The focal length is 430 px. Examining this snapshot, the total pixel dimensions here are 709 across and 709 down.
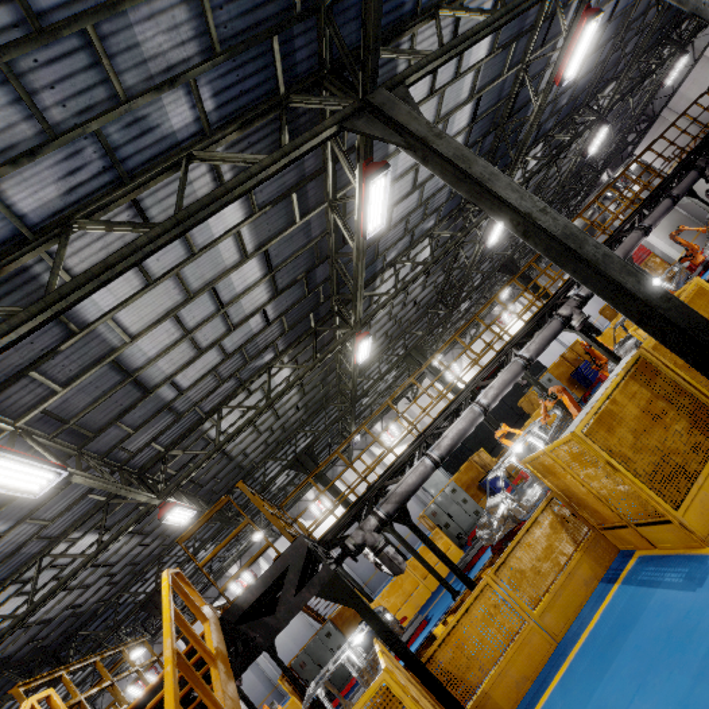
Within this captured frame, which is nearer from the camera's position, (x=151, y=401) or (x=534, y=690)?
(x=534, y=690)

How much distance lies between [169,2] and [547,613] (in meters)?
10.1

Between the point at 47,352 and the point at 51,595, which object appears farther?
the point at 51,595

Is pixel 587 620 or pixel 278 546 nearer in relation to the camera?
pixel 587 620

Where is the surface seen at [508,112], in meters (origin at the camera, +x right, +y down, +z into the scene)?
(4.94, -7.64, 13.95)

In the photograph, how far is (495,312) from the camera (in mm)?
41368

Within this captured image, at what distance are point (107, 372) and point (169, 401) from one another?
2.42 metres

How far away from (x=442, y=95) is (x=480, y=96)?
210cm

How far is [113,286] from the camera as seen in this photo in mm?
7504

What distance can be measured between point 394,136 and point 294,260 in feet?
15.1

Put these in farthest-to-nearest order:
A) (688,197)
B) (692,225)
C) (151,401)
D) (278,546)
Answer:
1. (278,546)
2. (692,225)
3. (688,197)
4. (151,401)

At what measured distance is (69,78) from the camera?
17.1 ft

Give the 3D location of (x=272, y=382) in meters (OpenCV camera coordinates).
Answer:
(-2.75, 0.99, 14.92)

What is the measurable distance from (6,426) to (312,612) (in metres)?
15.9

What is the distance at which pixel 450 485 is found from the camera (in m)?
19.6

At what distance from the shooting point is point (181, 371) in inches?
409

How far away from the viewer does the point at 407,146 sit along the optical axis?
6.95 meters

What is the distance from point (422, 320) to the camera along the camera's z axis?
24.3 m

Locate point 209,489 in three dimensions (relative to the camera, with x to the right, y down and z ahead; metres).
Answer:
(-5.78, 5.49, 17.38)

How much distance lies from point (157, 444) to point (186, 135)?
27.2 feet

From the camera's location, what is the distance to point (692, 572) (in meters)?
5.29

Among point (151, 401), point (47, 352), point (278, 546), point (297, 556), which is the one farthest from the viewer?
point (278, 546)

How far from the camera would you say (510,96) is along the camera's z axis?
13484 millimetres
